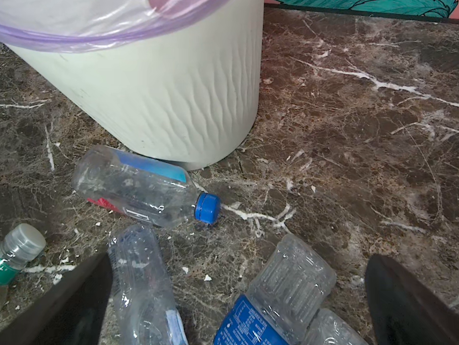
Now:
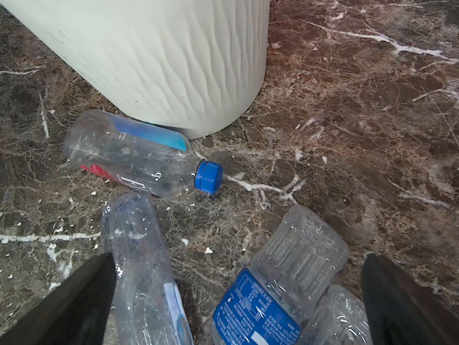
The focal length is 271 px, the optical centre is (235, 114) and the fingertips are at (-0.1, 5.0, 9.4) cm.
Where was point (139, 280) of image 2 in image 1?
[143, 308]
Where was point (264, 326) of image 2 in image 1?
out of view
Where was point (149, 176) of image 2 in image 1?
[153, 209]
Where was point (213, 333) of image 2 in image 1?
out of view
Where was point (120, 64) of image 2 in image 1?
[131, 113]
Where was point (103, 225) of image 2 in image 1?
[109, 256]
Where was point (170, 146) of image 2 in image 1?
[171, 178]
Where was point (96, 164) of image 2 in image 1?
[102, 197]
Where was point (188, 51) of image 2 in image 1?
[191, 101]
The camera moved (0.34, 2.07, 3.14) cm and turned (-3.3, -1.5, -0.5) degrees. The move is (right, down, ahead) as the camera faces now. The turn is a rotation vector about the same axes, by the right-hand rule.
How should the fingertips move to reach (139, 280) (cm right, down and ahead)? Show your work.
In image 1: (143, 308)
Lens distortion: small
Corrected for the turn = (143, 308) rotated by (3.3, 1.5, 0.5) degrees = (153, 283)
Shift in x = 153 - 139 = 14 px
Pixels from centre = 153 - 235 = -82 px
Depth = (focal length * move right - pixels from centre * move ahead) / shift = (271 * 0.34 - (-82) * 3.14) / 14 = (92.14 - (-257.48)) / 14 = 349.62 / 14 = 25.0 cm
Right of the camera ~ -8.9 cm
Down from the camera ~ 14.3 cm
From the fingertips = (right, down, depth) - fingertips = (-8.9, 14.3, 25.0) - (-0.1, 5.0, 9.4) = (-8.8, 9.3, 15.6) cm
Between the fingers? no
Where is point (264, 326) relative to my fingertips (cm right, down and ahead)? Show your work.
In image 1: out of view, so can't triangulate
Depth by eye ~ 20.4 cm
Right of the camera ~ 2.1 cm
Down from the camera ~ 14.9 cm
From the fingertips = (right, down, depth) - fingertips = (2.1, 14.9, 20.4) - (-0.1, 5.0, 9.4) = (2.2, 9.9, 11.0) cm
Between the fingers? no
